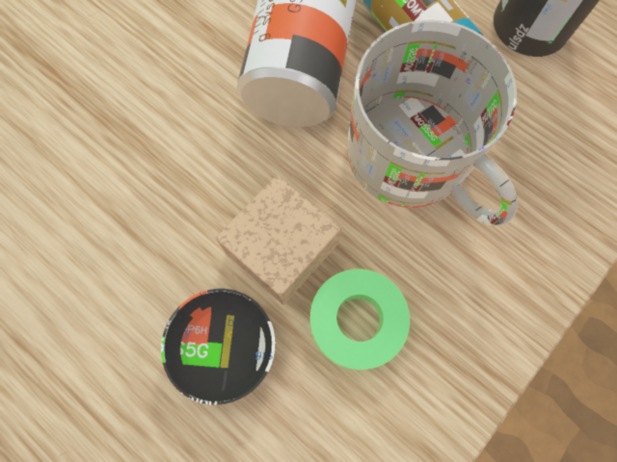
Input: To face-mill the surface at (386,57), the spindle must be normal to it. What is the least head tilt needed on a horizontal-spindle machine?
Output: Roughly 0 deg
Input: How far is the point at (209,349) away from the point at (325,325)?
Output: Roughly 8 cm
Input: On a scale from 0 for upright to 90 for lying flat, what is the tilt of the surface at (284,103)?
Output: Roughly 0 deg
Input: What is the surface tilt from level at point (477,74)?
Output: Roughly 89 deg
